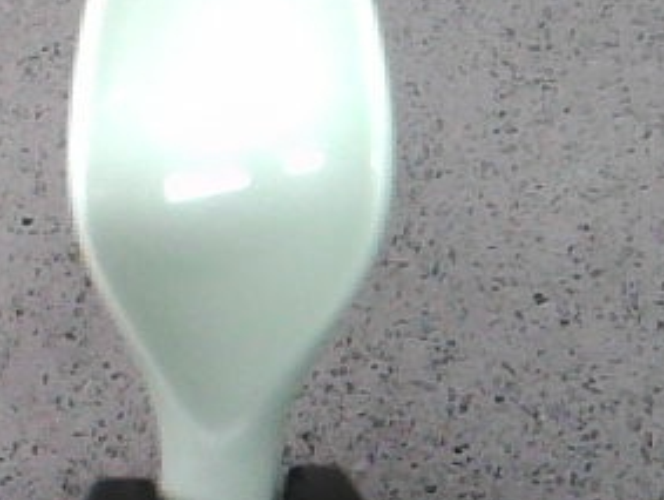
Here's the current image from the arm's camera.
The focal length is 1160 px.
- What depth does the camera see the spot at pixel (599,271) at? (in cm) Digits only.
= 33.9
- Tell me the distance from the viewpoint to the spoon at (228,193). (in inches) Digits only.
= 5.0
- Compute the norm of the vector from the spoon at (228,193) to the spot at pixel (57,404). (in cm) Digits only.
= 20.3
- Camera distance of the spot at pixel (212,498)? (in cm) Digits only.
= 11.6
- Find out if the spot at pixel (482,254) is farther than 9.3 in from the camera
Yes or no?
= yes
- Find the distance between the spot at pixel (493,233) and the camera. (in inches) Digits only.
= 13.5
